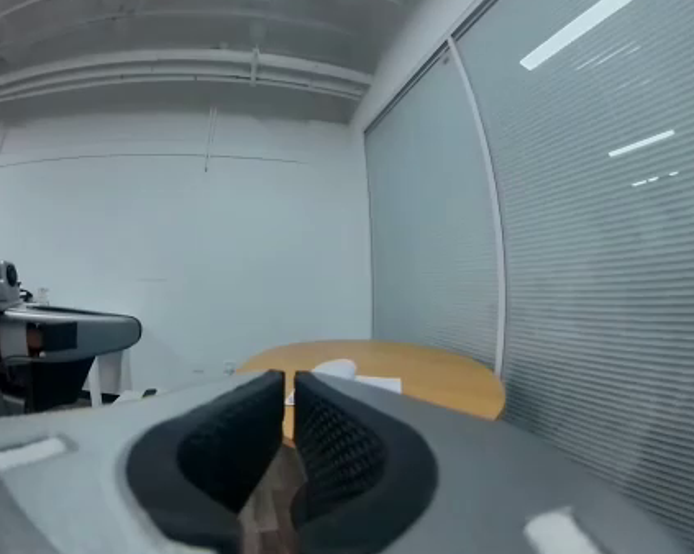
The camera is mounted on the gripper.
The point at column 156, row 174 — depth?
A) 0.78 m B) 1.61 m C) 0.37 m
B
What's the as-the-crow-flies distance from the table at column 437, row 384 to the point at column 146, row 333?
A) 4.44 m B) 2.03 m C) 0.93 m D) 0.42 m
B
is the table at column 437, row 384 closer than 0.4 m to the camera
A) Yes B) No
B
